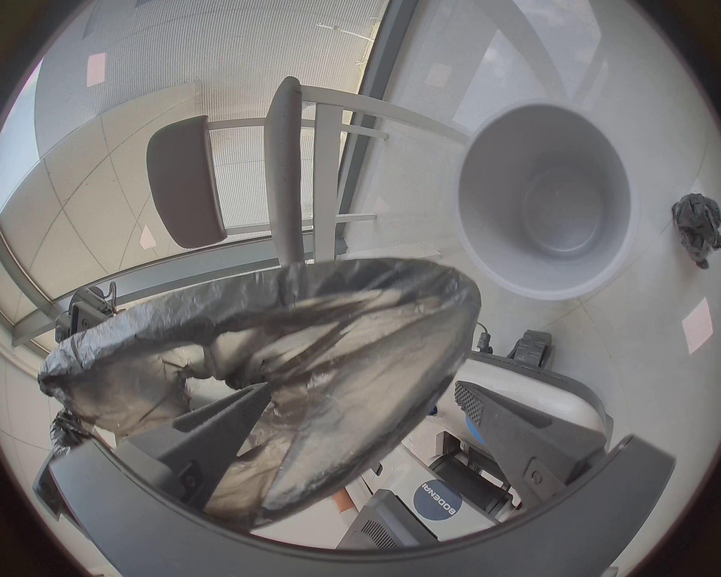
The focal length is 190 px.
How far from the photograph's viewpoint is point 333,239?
355mm

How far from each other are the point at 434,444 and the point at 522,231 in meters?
0.533

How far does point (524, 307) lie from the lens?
37.5 centimetres

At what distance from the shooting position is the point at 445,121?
0.406 m

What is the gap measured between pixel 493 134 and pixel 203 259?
44.96 inches

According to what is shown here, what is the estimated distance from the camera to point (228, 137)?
50.4 centimetres

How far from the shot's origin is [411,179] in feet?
1.922

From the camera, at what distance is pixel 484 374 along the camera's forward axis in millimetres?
271

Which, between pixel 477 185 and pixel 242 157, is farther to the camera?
pixel 242 157

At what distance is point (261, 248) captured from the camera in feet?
3.066

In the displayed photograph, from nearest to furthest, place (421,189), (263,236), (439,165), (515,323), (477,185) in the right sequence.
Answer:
(477,185) → (515,323) → (439,165) → (421,189) → (263,236)

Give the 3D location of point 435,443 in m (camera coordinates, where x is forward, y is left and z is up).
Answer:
(0.380, -0.186, -0.380)

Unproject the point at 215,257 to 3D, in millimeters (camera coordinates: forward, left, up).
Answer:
(828, 726, 158)

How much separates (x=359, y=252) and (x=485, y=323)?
2.310 ft

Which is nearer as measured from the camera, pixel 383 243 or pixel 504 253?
pixel 504 253

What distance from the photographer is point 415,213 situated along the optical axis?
0.618 meters

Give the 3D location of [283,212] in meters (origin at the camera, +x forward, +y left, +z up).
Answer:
(0.281, 0.120, 0.120)

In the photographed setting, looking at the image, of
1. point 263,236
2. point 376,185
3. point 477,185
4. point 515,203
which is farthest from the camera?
point 263,236

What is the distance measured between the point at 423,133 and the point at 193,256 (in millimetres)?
1120

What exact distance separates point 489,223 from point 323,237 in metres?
0.284

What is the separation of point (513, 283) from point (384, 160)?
677 millimetres

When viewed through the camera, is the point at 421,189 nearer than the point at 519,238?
No

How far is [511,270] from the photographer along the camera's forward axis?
224mm
